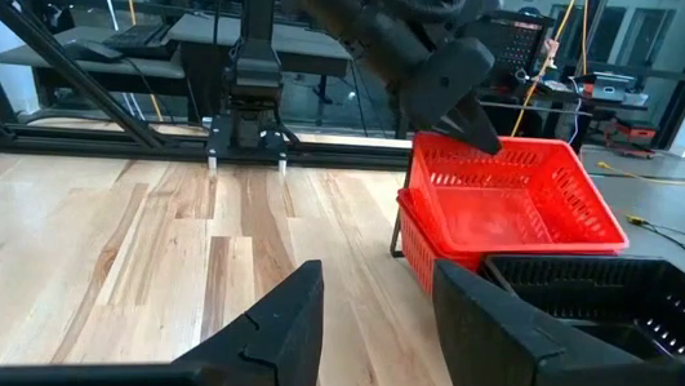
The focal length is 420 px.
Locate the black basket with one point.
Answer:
[619, 300]

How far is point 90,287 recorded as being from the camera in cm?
35.8

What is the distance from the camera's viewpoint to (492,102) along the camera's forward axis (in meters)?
2.398

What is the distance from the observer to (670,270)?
0.986 feet

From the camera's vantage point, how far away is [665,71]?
4065mm

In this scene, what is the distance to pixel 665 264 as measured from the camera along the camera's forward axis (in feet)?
0.991

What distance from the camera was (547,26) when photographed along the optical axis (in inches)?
89.24

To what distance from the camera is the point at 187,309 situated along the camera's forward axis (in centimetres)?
35.0

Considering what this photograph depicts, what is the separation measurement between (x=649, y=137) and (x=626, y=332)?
515.2 cm

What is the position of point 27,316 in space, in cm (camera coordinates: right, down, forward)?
(-24.4, 9.6, 31.8)

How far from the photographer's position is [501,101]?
2.425 metres

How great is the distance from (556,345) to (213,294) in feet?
1.145

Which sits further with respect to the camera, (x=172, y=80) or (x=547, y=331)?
(x=172, y=80)

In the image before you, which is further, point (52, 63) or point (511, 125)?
point (511, 125)

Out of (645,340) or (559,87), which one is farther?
(559,87)

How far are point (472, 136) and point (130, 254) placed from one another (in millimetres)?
344

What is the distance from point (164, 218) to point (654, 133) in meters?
5.402

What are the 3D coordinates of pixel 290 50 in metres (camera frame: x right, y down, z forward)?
(-0.124, -0.339, 1.011)

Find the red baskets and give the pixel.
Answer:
(510, 211)
